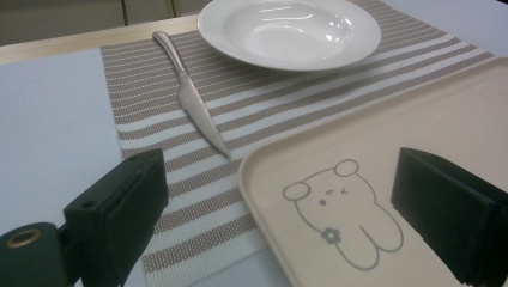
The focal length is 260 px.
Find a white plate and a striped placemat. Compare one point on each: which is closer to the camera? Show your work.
White plate: at (291, 35), depth ≈ 33.9 cm
Striped placemat: at (267, 103), depth ≈ 25.4 cm
Compare the depths: 25.4 < 33.9
Answer: striped placemat
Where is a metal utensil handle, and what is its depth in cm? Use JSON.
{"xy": [159, 35], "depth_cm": 32.6}
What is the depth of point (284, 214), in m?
0.176
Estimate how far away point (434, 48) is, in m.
0.338
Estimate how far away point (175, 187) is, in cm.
18.9
